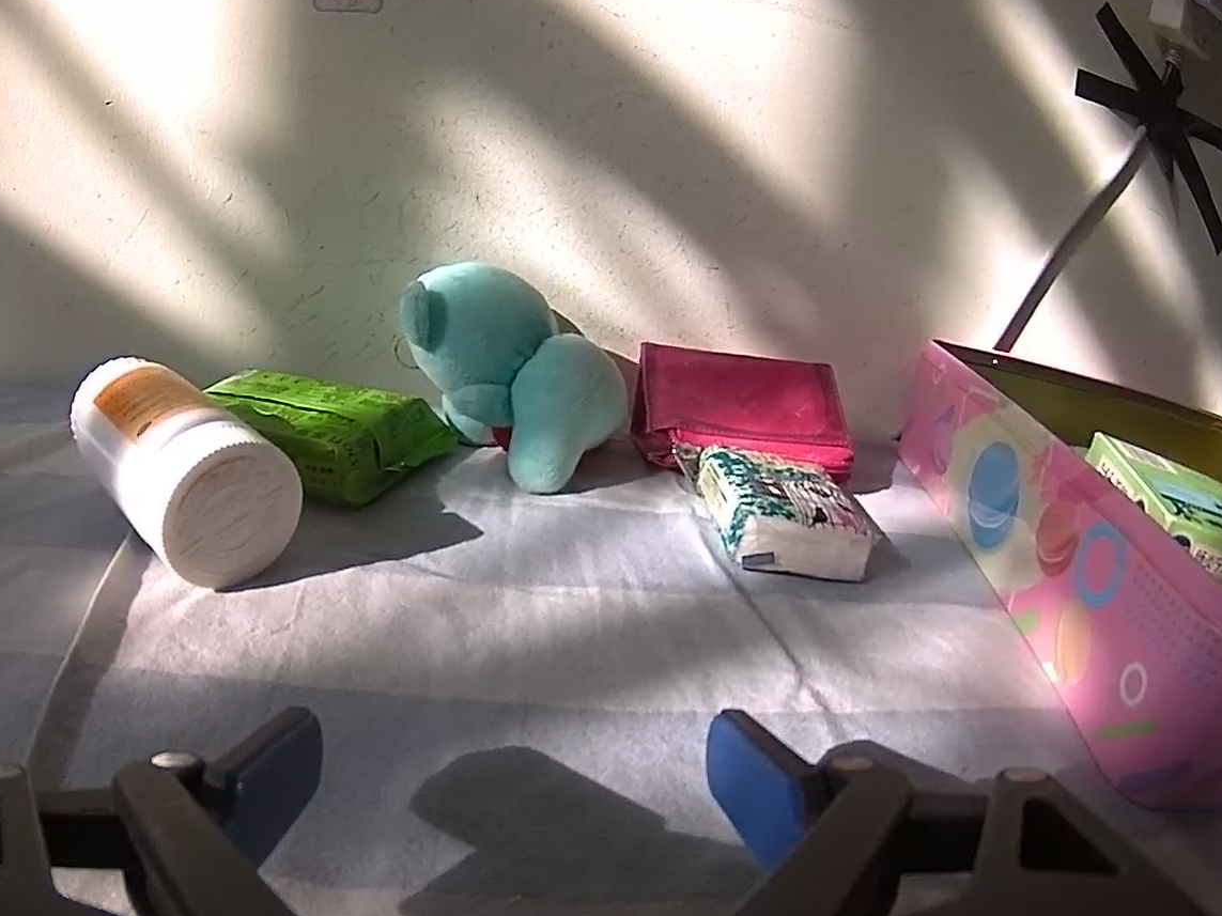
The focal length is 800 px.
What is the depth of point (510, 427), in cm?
33.6
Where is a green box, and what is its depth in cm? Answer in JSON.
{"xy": [1186, 517], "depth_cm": 24.0}
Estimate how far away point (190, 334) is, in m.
0.402
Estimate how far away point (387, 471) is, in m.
0.317
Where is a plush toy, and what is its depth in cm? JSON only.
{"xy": [491, 343], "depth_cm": 32.7}
